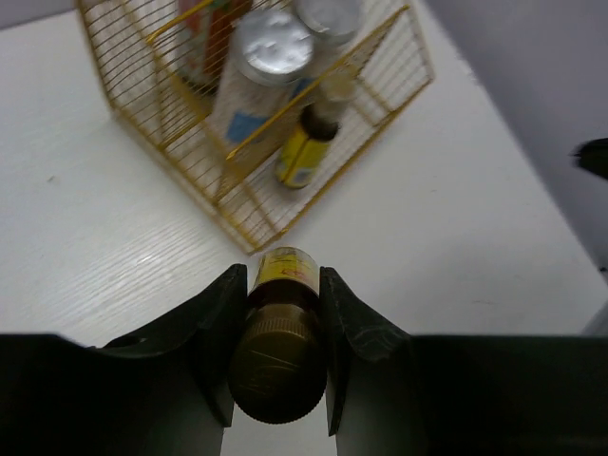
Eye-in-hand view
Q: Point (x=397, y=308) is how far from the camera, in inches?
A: It's about 18.2in away.
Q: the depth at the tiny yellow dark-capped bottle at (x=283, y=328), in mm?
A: 96mm from the camera.
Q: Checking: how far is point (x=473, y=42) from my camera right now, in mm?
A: Looks like 611mm.
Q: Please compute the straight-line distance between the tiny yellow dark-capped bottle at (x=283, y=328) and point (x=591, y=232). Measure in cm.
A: Somewhere around 70.8cm.
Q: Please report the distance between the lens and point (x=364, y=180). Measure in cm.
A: Point (x=364, y=180) sits about 48.5cm away.
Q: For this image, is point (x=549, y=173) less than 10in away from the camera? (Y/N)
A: N
